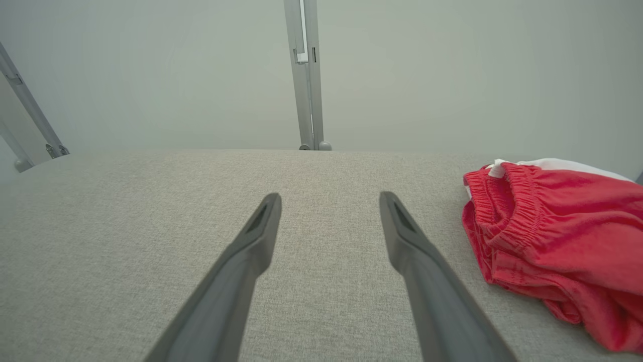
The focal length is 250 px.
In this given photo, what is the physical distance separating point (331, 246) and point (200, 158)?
11.90 inches

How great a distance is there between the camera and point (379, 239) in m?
0.251

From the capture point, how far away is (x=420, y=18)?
0.525 meters

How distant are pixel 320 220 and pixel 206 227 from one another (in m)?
0.130

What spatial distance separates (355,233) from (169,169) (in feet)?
1.067

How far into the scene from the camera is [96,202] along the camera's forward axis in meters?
0.334

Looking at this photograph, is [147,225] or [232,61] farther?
[232,61]

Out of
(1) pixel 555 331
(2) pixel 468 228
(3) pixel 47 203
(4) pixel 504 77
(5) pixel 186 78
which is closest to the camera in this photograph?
(1) pixel 555 331

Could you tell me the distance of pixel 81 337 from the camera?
0.187 meters

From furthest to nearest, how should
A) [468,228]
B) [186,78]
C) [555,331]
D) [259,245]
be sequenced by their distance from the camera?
[186,78], [468,228], [555,331], [259,245]

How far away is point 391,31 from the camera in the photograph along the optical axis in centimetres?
54.8

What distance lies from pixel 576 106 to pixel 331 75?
23.19 inches

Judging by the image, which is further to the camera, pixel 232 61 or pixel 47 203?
pixel 232 61

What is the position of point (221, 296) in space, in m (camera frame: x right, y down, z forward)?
(-0.027, 0.031, 0.066)

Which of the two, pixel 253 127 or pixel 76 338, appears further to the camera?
pixel 253 127

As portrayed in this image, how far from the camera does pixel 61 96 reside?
0.771 metres

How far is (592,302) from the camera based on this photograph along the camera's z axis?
0.521ft

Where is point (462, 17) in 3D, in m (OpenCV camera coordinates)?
(0.299, -0.347, 0.510)

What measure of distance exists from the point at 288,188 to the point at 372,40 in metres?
0.439

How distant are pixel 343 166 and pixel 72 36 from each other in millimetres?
886

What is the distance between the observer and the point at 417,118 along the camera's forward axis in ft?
2.117

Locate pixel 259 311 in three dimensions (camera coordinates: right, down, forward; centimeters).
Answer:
(-5.0, 10.6, 20.0)

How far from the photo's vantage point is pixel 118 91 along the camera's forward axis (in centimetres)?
72.9
